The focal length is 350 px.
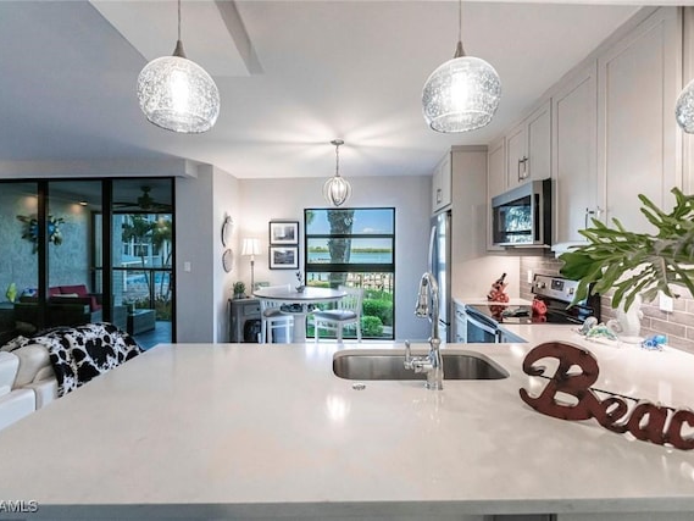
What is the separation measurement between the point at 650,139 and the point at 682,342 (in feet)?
2.96

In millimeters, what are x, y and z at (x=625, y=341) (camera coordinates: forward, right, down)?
(1698, 1327, 385)

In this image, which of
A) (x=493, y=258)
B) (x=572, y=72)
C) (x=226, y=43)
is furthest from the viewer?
(x=493, y=258)

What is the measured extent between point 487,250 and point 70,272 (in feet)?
16.5

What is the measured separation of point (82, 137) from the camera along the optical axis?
3262 millimetres

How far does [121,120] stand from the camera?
9.27ft

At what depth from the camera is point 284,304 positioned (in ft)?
13.0

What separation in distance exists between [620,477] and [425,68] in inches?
79.0

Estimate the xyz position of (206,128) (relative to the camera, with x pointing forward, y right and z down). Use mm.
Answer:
(1258, -503, -471)

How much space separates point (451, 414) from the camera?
0.94 metres

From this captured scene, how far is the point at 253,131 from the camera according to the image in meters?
3.08

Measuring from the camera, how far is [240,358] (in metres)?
1.45

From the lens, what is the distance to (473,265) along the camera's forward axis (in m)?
3.51

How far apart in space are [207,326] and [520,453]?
4.10 meters

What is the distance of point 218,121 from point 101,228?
2.70 metres

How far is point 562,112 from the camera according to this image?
7.00ft

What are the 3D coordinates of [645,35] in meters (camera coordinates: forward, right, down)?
(1.51, 1.26, -0.95)

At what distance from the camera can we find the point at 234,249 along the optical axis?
5048mm

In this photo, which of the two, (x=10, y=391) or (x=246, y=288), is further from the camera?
(x=246, y=288)

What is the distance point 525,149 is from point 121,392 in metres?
2.85

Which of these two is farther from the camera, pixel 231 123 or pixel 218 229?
pixel 218 229

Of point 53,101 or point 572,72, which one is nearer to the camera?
point 572,72

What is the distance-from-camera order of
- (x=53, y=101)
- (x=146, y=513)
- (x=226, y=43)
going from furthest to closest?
(x=53, y=101) → (x=226, y=43) → (x=146, y=513)
